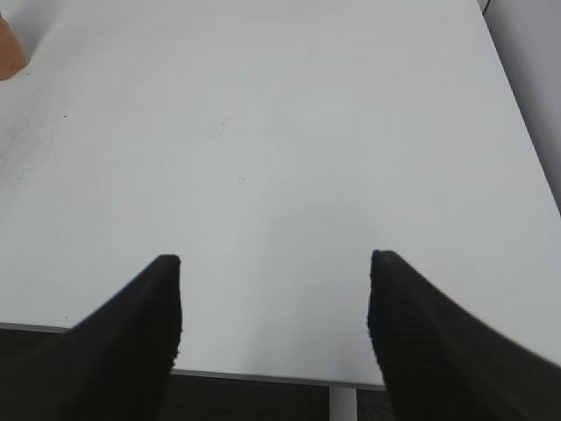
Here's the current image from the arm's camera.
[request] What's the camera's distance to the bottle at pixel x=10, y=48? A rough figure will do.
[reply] 0.50 m
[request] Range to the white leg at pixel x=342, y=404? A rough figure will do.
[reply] 0.35 m
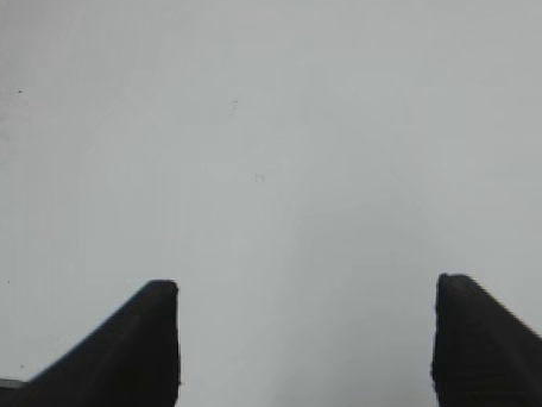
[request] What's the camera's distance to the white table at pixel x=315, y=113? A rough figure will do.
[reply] 0.47 m
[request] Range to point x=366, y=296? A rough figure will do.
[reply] 0.37 m
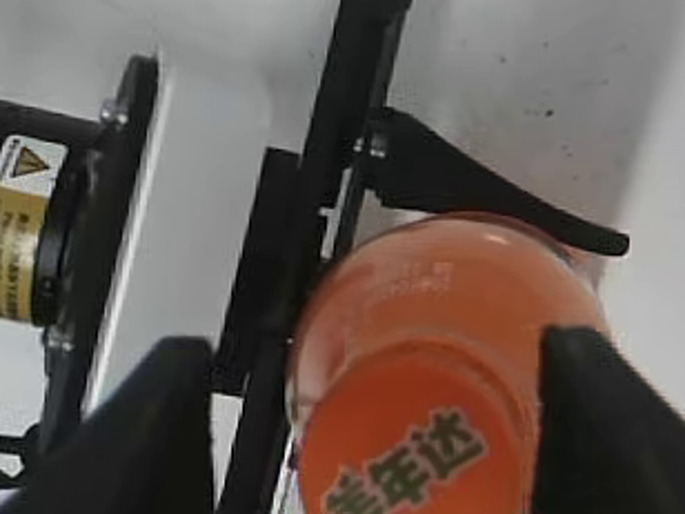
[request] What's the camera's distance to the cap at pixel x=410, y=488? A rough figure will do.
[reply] 0.14 m
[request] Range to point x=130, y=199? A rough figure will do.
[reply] 0.19 m
